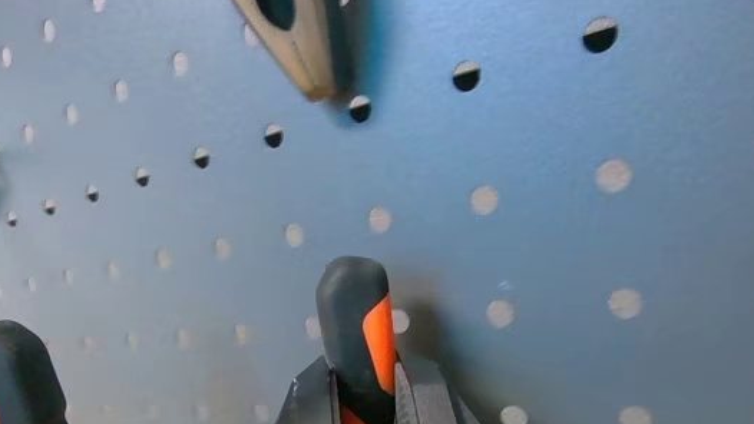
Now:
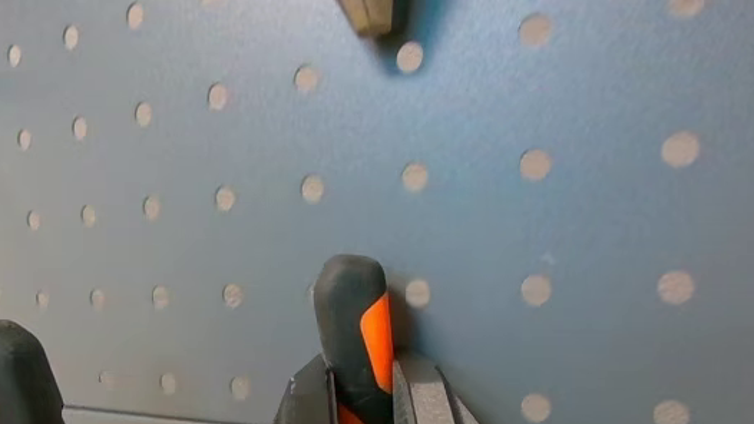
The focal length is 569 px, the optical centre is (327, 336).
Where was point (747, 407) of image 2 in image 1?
[698, 408]
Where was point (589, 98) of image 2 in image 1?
[524, 135]
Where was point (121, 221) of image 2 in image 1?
[139, 273]
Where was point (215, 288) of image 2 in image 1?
[226, 327]
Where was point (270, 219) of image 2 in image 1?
[262, 264]
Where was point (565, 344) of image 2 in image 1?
[530, 360]
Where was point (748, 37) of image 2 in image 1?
[660, 69]
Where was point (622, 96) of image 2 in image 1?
[553, 132]
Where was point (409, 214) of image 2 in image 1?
[379, 252]
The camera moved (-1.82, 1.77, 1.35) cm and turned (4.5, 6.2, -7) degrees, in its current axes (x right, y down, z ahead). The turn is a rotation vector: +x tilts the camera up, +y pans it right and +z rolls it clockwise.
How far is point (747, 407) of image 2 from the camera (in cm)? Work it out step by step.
In image 1: (698, 408)
Lens distortion: small
Without the rotation = (698, 408) rotated by (-4.5, -6.2, 7) degrees = (607, 487)
Parallax in x = 607 - 747 = -140 px
Pixels from centre = 607 - 327 = 280 px
Depth = (focal length * move right - pixels from centre * move ahead) / parallax = (569 * (-1.82) - 280 * 1.35) / (-140) = (-1035.58 - 378) / (-140) = -1413.58 / (-140) = 10.1 cm
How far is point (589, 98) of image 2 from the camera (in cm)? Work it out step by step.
In image 1: (524, 135)
Lens distortion: small
Without the rotation = (524, 135) rotated by (-4.5, -6.2, 7) degrees = (473, 210)
Parallax in x = 473 - 589 = -116 px
Pixels from centre = 473 - 327 = 146 px
Depth = (focal length * move right - pixels from centre * move ahead) / parallax = (569 * (-1.82) - 146 * 1.35) / (-116) = (-1035.58 - 197.1) / (-116) = -1232.68 / (-116) = 10.6 cm
